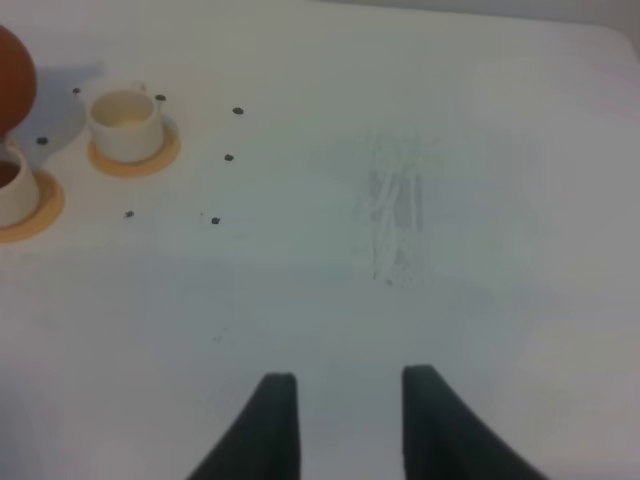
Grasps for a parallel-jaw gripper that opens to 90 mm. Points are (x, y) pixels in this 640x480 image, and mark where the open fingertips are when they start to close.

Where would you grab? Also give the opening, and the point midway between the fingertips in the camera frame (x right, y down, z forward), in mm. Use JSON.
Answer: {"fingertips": [[80, 148], [178, 129]], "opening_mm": 74, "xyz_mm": [-146, -82, 471]}

